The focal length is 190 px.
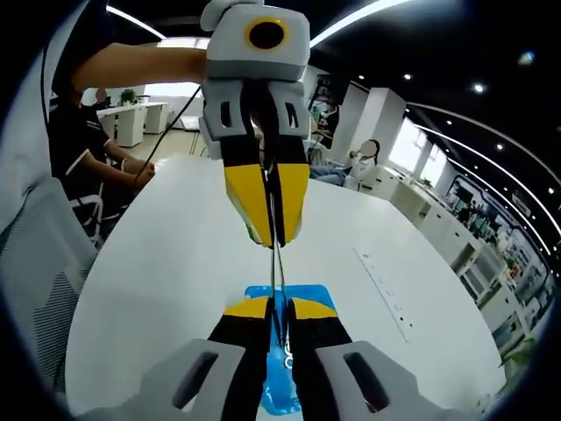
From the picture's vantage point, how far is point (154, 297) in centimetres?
19.9

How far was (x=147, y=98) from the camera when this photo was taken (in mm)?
2824

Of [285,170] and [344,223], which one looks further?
[344,223]

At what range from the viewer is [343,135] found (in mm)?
4180

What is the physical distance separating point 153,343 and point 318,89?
217.5 cm

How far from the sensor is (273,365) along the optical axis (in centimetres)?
17.9

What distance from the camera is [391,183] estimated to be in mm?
2749

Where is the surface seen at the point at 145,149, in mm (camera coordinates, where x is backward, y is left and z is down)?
(-2341, 2288, -1089)

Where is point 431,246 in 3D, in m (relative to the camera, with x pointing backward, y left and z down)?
(-0.689, -0.744, 0.156)

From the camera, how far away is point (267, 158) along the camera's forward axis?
11.8 centimetres

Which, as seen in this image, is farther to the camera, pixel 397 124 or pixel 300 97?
pixel 397 124

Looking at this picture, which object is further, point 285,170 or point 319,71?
point 319,71

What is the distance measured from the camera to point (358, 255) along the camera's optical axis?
0.45 m

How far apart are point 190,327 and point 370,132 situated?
14.579 feet

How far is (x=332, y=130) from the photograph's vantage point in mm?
2248

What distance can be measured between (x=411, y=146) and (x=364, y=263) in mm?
5511

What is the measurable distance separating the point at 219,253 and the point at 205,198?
0.19 m

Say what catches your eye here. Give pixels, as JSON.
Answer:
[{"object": "thin metal tweezers", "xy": [274, 263]}]
